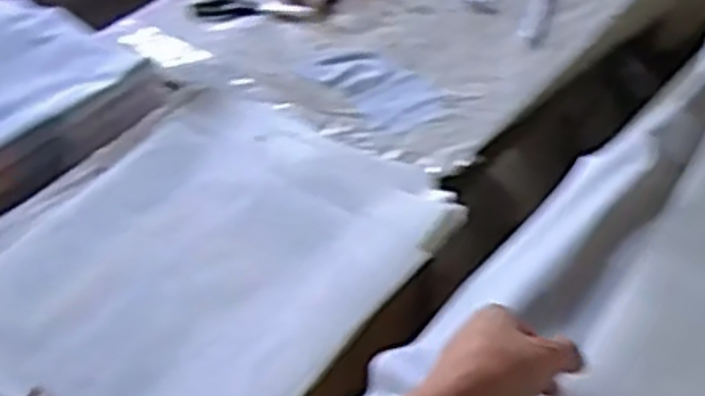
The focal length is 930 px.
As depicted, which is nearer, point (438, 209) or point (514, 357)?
point (514, 357)

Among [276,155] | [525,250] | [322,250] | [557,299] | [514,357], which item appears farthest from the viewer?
[276,155]

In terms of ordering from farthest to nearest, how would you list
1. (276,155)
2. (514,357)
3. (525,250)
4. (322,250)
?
(276,155)
(322,250)
(525,250)
(514,357)

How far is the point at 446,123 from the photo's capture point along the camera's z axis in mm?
1147

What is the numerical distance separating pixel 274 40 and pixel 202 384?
0.627 metres

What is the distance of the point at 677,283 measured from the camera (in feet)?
2.183

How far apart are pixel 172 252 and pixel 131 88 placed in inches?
11.28

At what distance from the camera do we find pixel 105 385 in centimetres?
79.9

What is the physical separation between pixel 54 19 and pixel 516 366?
3.052 feet

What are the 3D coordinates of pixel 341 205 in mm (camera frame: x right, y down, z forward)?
(-12, 8, 894)

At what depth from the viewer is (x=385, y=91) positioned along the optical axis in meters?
1.189

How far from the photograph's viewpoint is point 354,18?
52.36 inches

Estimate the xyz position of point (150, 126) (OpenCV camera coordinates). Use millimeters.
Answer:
(-224, -79, 1017)

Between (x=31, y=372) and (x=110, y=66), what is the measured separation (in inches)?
17.97

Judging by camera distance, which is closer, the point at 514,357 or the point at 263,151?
the point at 514,357

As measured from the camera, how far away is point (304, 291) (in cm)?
82.2

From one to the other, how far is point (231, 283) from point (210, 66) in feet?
1.595

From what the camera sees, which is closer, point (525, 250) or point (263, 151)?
point (525, 250)

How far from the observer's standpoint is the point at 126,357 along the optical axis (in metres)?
0.818

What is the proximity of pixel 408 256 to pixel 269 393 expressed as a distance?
0.182 meters

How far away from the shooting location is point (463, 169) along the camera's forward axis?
1.082 m

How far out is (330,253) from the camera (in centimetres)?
85.0

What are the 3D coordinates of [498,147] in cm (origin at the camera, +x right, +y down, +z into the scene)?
(17.2, -6.1, 111.9)
